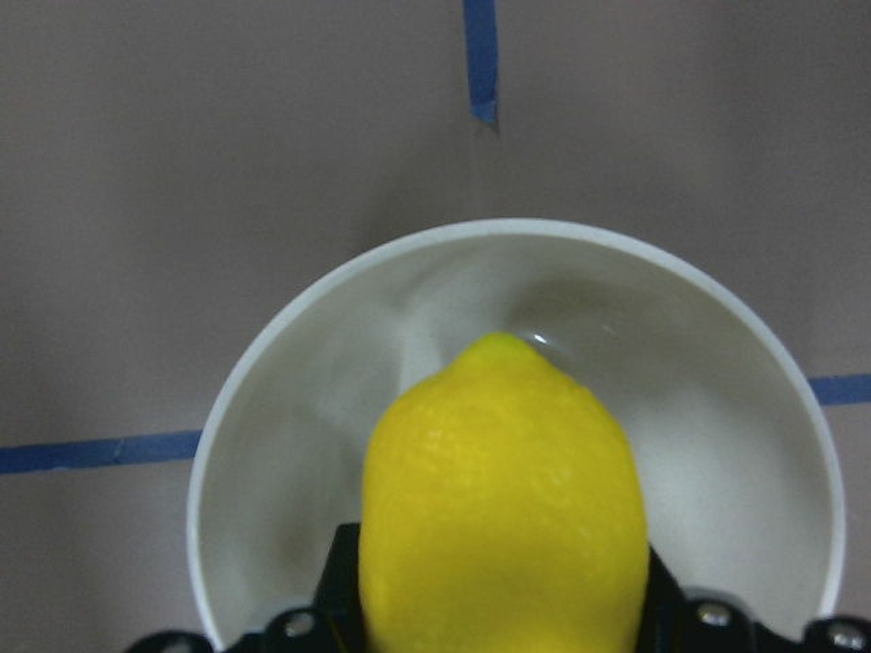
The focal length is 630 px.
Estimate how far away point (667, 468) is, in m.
0.204
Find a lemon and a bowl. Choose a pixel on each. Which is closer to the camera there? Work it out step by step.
Lemon: at (504, 529), depth ≈ 11.0 cm
Bowl: at (717, 411), depth ≈ 18.4 cm
Compare the depths: 11.0 < 18.4
Answer: lemon
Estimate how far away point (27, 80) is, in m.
0.203
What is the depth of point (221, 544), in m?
0.155
